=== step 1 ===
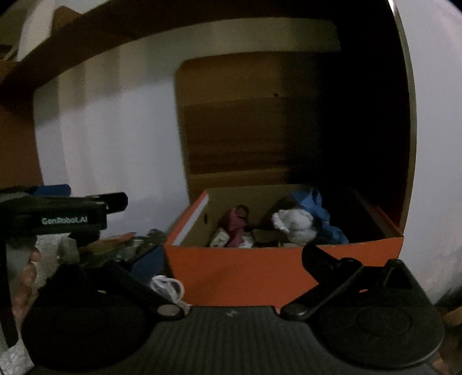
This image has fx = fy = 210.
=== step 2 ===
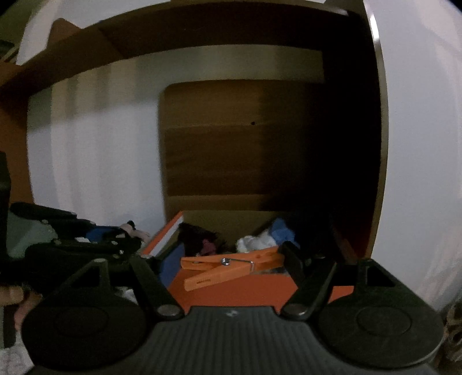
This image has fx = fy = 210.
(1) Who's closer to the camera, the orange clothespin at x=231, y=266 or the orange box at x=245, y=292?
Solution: The orange clothespin.
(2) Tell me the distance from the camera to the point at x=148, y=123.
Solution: 40.0 cm.
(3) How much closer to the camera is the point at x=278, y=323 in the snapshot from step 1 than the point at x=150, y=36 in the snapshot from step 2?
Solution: 23.7 cm.
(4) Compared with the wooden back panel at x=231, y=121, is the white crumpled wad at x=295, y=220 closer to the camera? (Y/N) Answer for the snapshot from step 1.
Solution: Y.
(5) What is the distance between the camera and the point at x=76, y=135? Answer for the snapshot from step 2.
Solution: 40.8 cm.
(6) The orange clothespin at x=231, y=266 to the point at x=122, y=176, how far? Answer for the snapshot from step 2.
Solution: 40.4 cm.
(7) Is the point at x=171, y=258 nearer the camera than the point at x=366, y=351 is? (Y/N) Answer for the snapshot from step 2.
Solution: N.
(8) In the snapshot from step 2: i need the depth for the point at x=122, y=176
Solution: 43.0 cm.
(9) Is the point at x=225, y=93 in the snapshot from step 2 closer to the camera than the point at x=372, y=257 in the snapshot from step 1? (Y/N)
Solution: N.
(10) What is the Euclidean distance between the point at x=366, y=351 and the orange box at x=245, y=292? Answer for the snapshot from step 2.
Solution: 20.6 cm.
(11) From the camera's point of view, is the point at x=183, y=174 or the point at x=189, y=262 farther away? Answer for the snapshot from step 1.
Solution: The point at x=183, y=174.
